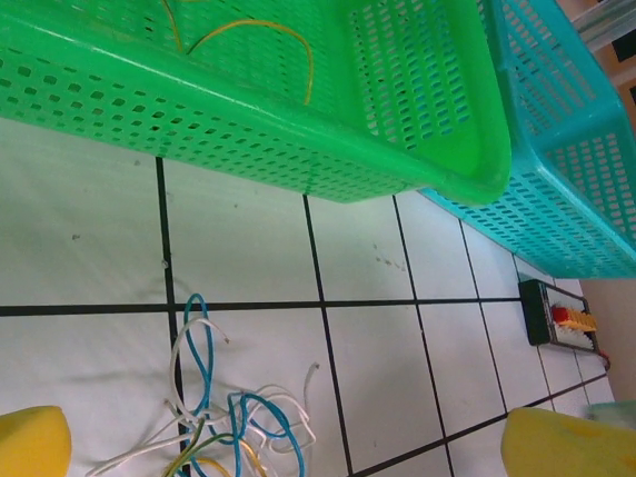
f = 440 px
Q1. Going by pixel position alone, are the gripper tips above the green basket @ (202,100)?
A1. No.

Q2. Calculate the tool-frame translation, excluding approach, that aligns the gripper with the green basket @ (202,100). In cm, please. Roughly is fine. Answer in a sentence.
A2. Aligning the claw with the green basket @ (202,100) in the gripper's own frame takes 2 cm to the left and 6 cm up.

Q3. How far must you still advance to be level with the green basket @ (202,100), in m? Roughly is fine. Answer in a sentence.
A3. Projected onto the approach axis, the distance from the fingertips to the green basket @ (202,100) comes to 0.06 m.

